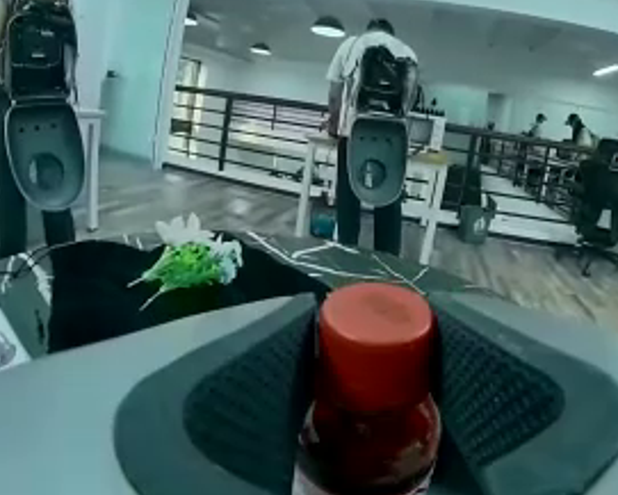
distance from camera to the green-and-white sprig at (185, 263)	45 cm
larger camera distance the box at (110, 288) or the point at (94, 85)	the point at (94, 85)
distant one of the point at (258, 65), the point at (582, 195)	the point at (258, 65)
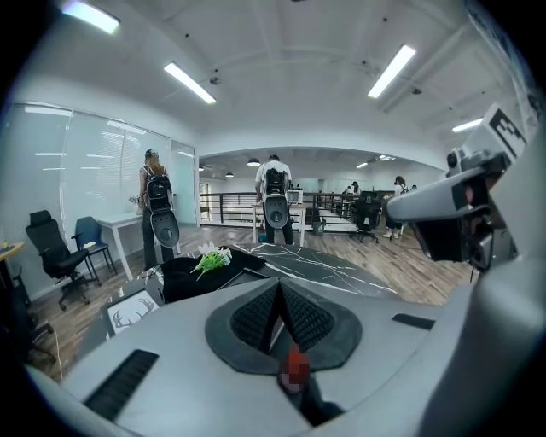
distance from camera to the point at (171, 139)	226 cm
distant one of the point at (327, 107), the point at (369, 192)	the point at (327, 107)
